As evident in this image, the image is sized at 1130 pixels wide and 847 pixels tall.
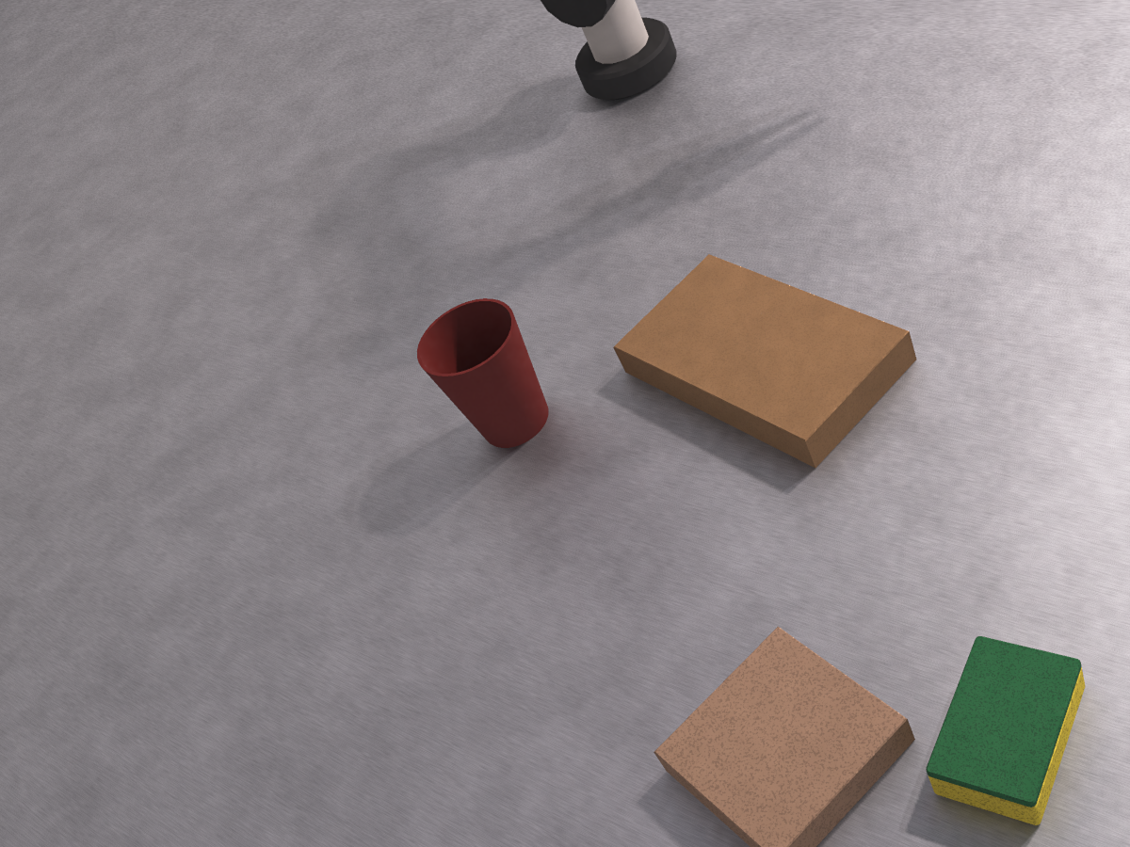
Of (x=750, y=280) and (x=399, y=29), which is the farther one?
(x=399, y=29)

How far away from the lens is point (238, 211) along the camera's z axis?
5.348 feet

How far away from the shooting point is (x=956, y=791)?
788 mm

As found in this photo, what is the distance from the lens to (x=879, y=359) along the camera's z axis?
1018 mm

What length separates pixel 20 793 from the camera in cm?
110.2

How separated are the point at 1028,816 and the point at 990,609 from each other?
15.5 cm

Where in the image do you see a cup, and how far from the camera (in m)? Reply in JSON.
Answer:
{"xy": [492, 384], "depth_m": 1.092}

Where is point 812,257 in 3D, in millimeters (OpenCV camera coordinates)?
(223, -150, 1177)

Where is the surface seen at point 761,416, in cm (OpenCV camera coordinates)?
(15.4, -0.6, 102.5)

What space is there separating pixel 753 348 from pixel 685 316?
8.4cm

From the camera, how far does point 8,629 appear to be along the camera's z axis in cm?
125.3

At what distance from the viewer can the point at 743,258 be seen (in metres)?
1.212

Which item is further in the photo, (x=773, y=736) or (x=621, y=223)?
(x=621, y=223)

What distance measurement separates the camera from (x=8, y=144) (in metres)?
2.049

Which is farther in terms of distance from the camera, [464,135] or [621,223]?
[464,135]

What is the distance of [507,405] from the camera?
3.661 feet

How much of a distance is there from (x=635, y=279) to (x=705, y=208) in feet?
0.353

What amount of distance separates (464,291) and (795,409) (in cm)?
44.8

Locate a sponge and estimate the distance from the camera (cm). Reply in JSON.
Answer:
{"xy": [1007, 728], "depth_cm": 78.7}
